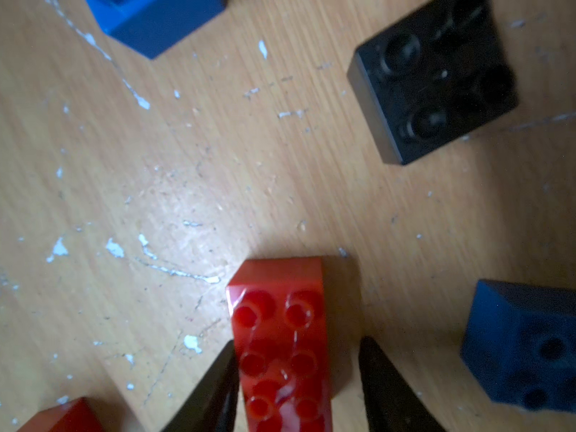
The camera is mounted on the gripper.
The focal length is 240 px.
So which is further, the black square brick at x=431, y=81 or the spot at x=18, y=373?
Answer: The spot at x=18, y=373
Measure the straight-line distance from the blue oblong brick at x=549, y=348 to the oblong red brick at x=281, y=321. Give it in m.
Answer: Roughly 0.082 m
Which object lies further away from the lens, the spot at x=17, y=172 or the blue oblong brick at x=549, y=348?
Answer: The spot at x=17, y=172
